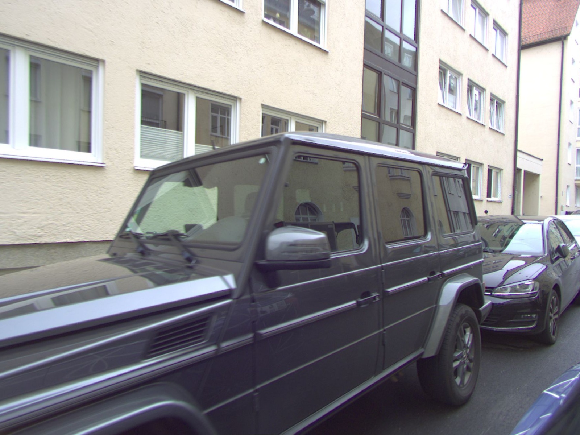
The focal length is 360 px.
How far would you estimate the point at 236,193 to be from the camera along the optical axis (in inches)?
130

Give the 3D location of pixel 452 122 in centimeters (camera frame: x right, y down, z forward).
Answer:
(523, -297, 1200)

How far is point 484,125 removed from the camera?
14.0 m

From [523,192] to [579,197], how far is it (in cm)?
1265

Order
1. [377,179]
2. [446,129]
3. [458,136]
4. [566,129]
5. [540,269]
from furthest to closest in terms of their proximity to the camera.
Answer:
[566,129]
[458,136]
[446,129]
[540,269]
[377,179]

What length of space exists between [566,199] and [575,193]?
3.04 m

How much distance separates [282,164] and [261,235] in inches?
53.7

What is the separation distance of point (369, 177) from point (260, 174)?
4.07 ft

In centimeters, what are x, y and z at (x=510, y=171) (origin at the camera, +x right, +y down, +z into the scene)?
(948, -191, 1624)

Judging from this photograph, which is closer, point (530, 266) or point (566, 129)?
point (530, 266)

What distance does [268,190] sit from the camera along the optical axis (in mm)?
1645

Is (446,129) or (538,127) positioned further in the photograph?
(538,127)

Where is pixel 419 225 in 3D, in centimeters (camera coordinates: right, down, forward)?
(95, 6, 272)

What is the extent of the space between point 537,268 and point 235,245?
3.50 meters

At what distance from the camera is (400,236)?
2.84 meters

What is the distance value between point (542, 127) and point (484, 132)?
14656 millimetres

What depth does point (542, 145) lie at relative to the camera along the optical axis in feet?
82.0

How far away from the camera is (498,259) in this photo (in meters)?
4.73

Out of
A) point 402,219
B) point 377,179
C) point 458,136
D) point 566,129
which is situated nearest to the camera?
point 377,179

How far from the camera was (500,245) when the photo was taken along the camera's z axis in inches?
246

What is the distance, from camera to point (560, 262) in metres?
4.79

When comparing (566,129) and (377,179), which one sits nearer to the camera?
(377,179)

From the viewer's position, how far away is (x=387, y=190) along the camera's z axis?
2.02 meters
